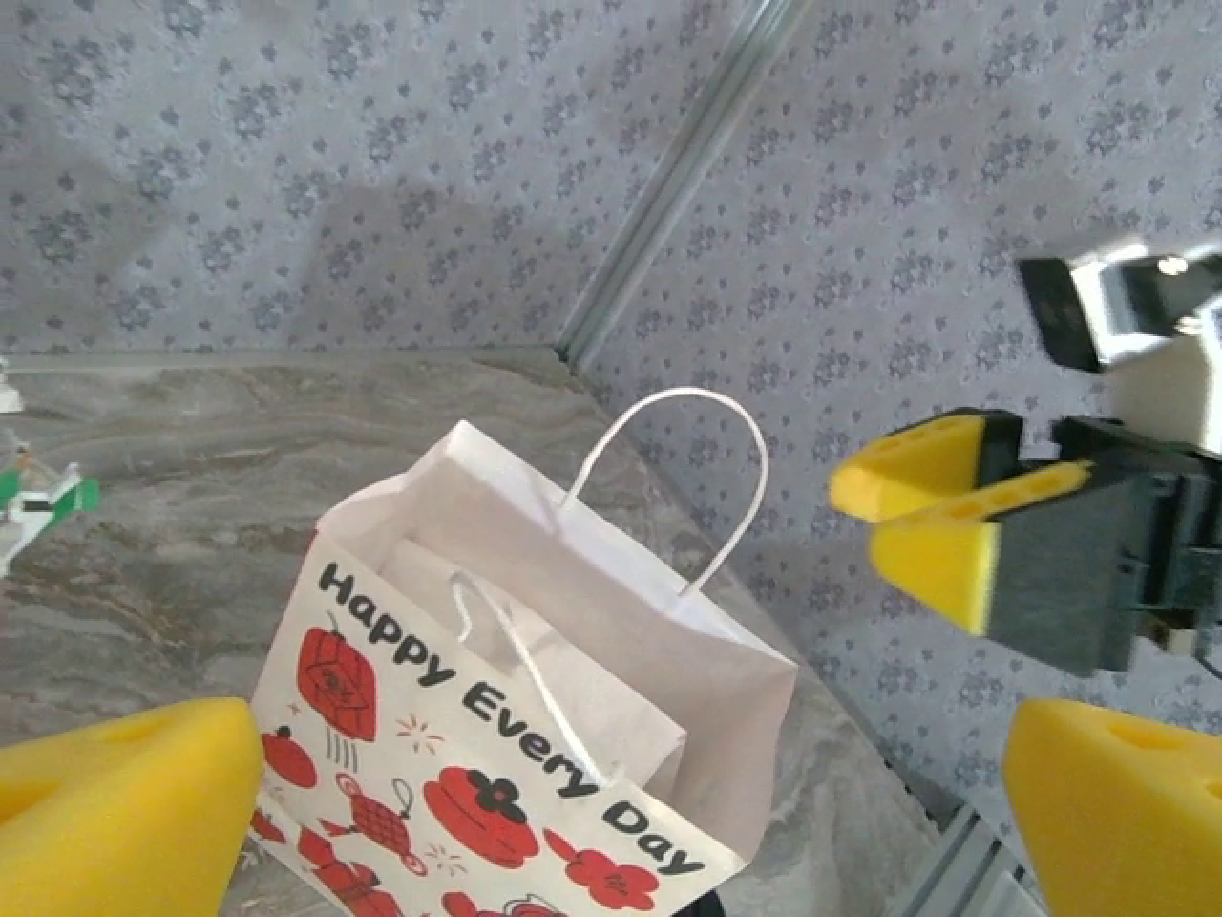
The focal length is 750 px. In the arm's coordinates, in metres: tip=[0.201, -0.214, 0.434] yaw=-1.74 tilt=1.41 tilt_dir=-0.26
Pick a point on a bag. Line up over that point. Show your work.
Bag: pixel (434, 784)
Going straight down, the gripper lands: below the image
Error right in the image ≈ 0.031 m
Error up in the image ≈ 0.125 m
Image right, in the arm's axes = (cos(yaw), sin(yaw)) = (cos(-1.74), sin(-1.74)) = (-0.168, -0.986)
Image up, in the arm's axes = (-sin(yaw), cos(yaw)) = (0.986, -0.168)
Move = error right × image right + error up × image up = 0.031 × (-0.168, -0.986) + 0.125 × (0.986, -0.168) = (0.118, -0.052) m
Goal = tip + move = (0.201, -0.214) + (0.118, -0.052) = (0.319, -0.266) m
Distance to move = √(0.118² + (-0.052)²) = 0.129 m
Lined up already (within 0.02 m)? 0.129 ≥ 0.02, so no
